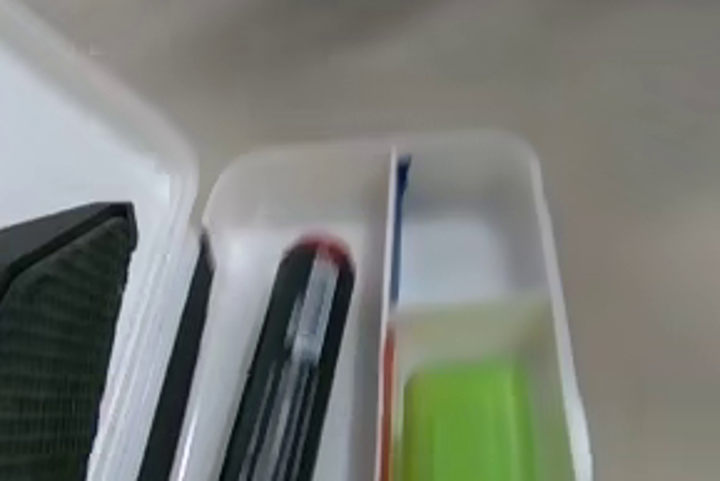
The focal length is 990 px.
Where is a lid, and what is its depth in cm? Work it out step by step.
Pixel: (467, 412)
Endpoints: (404, 436), (531, 436)
Size in pixels = 531 - 404 = 127 px
Real size ≈ 2.7 cm
Depth = focal length · real size / size in pixels = 990 · 2.7 / 127 = 21.0 cm
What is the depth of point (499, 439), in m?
0.203
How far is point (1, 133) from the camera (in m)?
0.229
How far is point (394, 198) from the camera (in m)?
0.269
